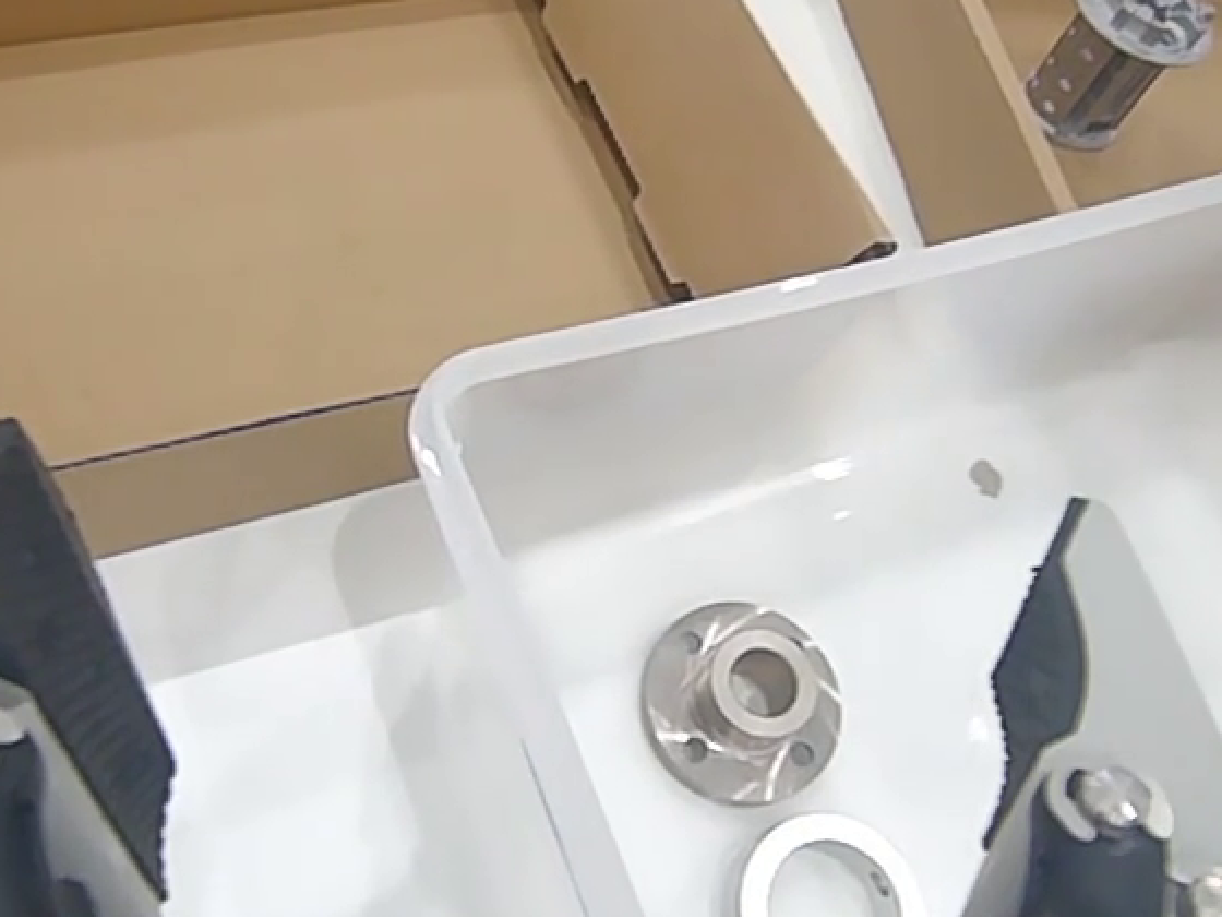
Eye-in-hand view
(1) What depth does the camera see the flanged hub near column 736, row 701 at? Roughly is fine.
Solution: approximately 28 centimetres
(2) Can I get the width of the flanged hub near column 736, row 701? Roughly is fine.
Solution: approximately 6 centimetres
